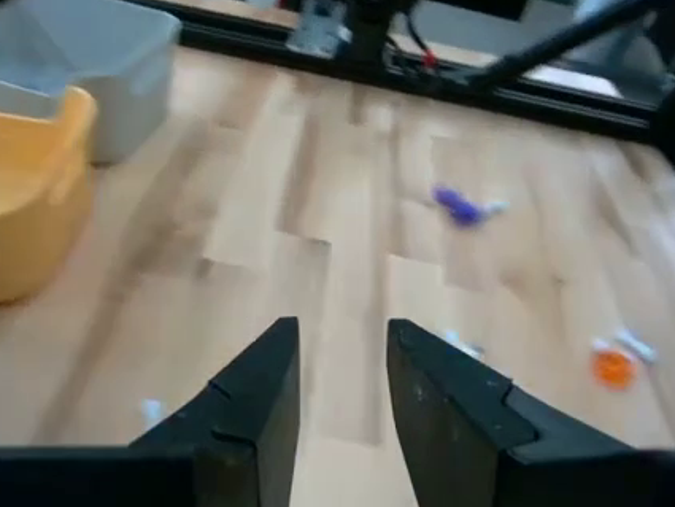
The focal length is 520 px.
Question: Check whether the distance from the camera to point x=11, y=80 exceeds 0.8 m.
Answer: no

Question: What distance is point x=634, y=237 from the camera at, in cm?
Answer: about 47.5 cm

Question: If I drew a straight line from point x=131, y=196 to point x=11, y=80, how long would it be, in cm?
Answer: about 20.2 cm

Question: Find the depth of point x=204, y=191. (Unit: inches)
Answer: about 15.8 in

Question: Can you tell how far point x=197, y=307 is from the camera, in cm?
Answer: about 31.8 cm

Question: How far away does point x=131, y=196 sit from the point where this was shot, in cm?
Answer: about 37.8 cm

